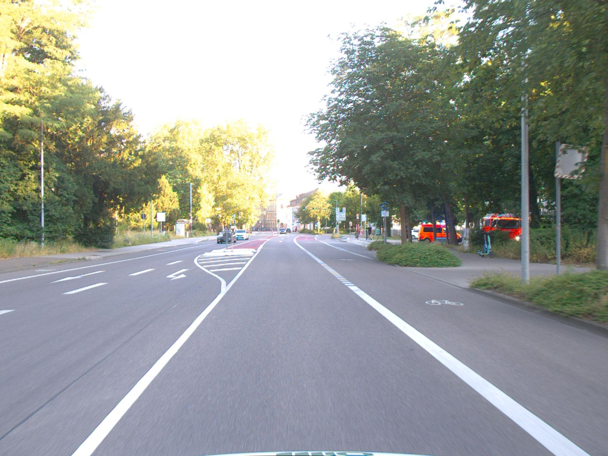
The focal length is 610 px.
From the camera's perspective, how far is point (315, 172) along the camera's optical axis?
104 feet

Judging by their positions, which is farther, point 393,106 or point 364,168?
point 364,168

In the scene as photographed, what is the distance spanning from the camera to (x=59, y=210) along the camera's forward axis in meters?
37.6

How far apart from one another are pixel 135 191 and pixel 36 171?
22.5ft

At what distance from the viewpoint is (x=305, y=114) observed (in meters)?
32.7

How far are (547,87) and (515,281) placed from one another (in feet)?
14.8

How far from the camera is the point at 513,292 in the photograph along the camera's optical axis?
14085 millimetres

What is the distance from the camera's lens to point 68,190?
39040mm

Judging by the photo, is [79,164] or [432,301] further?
[79,164]

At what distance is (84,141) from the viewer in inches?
1654

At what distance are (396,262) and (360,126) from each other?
694 centimetres

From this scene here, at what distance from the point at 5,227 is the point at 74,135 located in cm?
869

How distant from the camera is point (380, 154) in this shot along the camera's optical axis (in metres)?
28.3

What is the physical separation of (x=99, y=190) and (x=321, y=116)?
21041mm

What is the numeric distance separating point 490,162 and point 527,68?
67.9ft

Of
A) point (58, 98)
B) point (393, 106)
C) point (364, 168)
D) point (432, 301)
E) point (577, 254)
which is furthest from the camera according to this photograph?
point (58, 98)

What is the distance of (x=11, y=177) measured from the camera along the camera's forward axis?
34.4 m

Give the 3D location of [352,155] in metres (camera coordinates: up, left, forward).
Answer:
(3.48, -2.46, 30.99)

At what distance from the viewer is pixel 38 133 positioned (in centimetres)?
3771

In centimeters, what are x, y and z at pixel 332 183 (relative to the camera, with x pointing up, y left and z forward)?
(233, -157, 3340)

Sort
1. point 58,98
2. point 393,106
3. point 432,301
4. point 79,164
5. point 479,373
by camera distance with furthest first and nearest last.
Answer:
point 79,164
point 58,98
point 393,106
point 432,301
point 479,373

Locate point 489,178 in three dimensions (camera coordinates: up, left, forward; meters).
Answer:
(2.60, -10.23, 34.01)

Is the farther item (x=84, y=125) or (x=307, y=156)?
(x=84, y=125)
